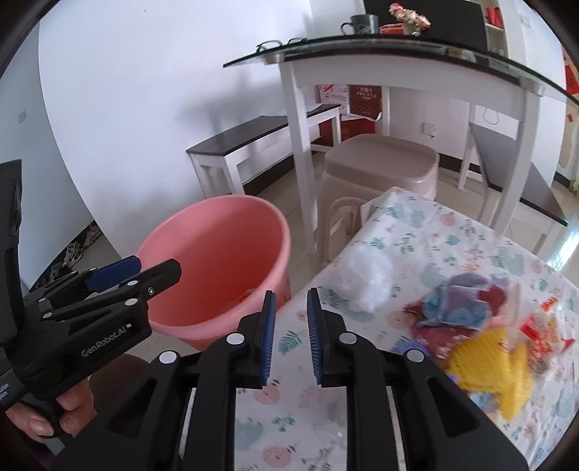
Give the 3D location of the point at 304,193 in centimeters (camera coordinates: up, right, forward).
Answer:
(15.0, 4.6, 72.5)

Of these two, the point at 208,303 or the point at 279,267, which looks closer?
the point at 279,267

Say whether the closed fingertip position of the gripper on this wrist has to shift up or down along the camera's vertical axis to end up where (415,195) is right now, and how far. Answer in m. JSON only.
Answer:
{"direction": "up", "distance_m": 0.106}

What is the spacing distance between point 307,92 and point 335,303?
5.296 ft

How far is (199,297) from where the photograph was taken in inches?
14.84

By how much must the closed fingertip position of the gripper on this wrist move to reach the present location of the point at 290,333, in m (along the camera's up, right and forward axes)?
(-0.053, -0.001, 0.068)

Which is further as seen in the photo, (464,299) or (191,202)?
(191,202)

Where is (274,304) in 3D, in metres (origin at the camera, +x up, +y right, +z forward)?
(-0.033, -0.008, 0.111)

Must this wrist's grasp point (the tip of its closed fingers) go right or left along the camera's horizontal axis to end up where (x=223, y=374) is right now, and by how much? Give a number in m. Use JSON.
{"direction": "left", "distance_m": 0.022}

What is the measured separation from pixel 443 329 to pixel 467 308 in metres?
0.03

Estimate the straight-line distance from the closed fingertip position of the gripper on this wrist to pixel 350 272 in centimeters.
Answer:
7.8

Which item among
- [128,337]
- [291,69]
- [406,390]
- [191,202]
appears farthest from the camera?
[191,202]

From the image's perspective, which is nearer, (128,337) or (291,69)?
(128,337)

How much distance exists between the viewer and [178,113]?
77.7cm

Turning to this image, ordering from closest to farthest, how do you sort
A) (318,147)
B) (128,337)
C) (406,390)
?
(406,390) → (128,337) → (318,147)

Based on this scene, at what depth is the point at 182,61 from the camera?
2.170 ft

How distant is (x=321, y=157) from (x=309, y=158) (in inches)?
41.94

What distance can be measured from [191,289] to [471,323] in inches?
15.72

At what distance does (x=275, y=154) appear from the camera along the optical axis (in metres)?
1.40

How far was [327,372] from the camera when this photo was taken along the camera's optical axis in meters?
0.07

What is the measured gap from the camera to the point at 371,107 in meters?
1.26

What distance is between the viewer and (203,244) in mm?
356

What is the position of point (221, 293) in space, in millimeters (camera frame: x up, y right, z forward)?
(-108, -136, 418)

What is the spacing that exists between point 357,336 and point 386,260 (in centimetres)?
13.1

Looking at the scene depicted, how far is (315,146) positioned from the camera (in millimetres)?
1520

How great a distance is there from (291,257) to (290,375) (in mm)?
802

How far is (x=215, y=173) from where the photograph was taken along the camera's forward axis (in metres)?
1.05
